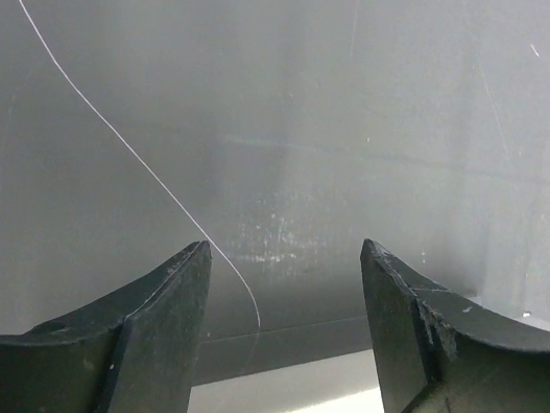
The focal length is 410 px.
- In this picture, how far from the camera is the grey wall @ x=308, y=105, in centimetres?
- About 20.8 cm
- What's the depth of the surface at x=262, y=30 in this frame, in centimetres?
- About 19.3 cm
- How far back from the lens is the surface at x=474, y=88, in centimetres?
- About 25.6 cm
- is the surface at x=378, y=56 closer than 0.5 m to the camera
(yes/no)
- Yes
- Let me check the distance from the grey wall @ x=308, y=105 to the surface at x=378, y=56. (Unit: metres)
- About 0.052 m
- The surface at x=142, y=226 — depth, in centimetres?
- About 18.2 cm
